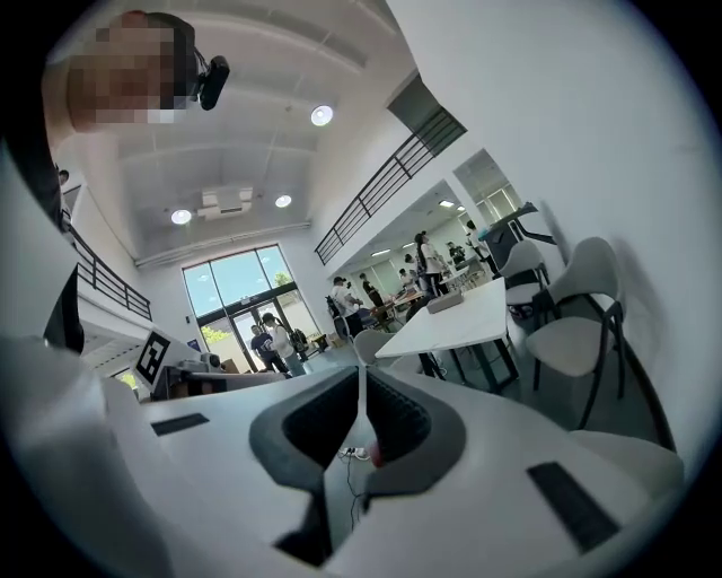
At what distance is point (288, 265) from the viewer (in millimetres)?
5511

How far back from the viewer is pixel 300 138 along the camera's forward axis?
11.884 feet

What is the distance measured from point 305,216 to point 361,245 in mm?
2889

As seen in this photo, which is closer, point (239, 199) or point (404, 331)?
point (404, 331)

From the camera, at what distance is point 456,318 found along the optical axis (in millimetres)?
814

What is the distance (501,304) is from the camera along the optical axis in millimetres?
644

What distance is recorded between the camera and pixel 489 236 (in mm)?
1525

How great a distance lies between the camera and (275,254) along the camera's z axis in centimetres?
555.3

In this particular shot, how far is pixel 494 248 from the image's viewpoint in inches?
59.46

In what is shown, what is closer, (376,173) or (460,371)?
(460,371)

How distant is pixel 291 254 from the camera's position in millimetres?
5657

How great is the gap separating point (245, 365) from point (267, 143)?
587.3cm

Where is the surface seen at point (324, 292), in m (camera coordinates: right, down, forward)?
(-1.327, 0.233, 5.916)

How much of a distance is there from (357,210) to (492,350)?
4.56m

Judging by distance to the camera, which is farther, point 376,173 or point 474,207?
point 376,173

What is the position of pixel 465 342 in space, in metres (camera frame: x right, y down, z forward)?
(0.384, 0.210, 0.563)

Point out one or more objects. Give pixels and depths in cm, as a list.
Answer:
- table [451,321]: 82.4 cm

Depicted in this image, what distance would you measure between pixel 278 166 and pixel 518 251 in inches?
220.90
